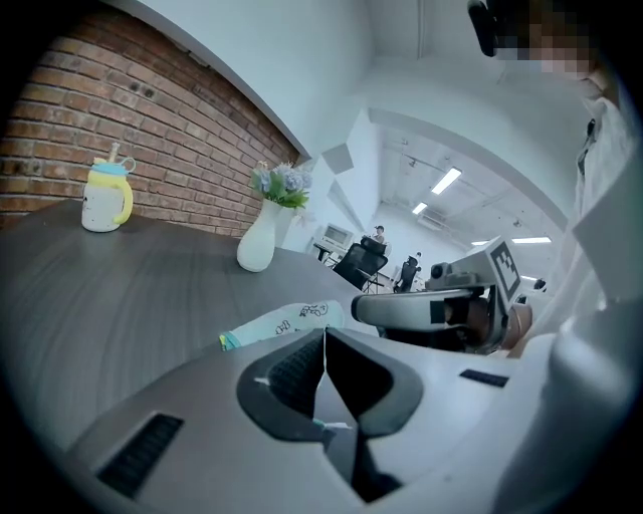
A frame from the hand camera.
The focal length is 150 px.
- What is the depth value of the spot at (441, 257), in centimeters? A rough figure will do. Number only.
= 466
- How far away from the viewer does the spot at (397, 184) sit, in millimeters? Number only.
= 4128
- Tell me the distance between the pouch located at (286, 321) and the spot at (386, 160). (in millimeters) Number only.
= 4143
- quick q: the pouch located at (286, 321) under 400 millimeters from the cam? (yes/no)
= yes
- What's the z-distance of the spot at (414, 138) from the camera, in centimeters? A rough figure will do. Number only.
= 205
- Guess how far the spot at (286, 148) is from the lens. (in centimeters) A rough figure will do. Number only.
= 99
